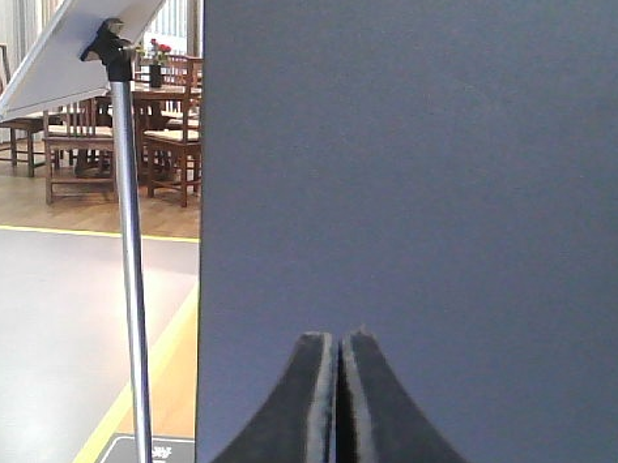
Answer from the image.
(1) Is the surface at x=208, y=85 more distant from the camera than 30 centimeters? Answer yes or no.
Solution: Yes
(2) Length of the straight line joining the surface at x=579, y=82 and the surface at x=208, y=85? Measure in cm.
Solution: 29.1
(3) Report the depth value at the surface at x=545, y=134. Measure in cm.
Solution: 51.2
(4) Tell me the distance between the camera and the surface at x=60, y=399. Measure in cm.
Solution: 198.7
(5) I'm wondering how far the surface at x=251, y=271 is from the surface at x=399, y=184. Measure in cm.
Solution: 14.5
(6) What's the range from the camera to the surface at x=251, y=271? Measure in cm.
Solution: 55.2
